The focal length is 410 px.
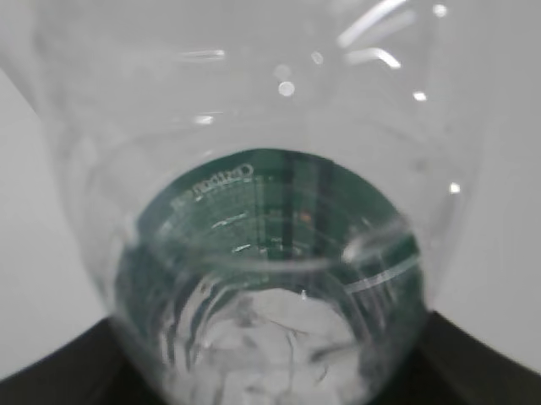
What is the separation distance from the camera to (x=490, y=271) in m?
0.31

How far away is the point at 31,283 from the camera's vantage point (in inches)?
12.60

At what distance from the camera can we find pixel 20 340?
30.1cm

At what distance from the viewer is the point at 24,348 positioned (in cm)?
29.9

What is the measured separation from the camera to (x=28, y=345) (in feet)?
0.99

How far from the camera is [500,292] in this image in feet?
1.03

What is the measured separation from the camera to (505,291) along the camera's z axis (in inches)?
12.31

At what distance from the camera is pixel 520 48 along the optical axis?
30.1 centimetres

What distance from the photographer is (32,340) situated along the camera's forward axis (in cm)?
30.4
